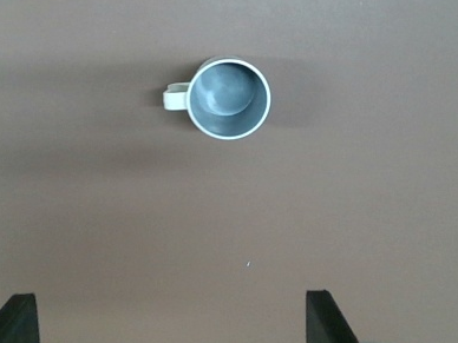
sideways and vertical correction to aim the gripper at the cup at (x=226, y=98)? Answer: 1.6 inches right, 2.2 inches up
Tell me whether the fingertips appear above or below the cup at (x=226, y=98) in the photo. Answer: Below
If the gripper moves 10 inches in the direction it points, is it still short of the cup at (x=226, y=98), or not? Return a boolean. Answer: True
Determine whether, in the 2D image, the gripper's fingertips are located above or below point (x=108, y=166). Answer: Below
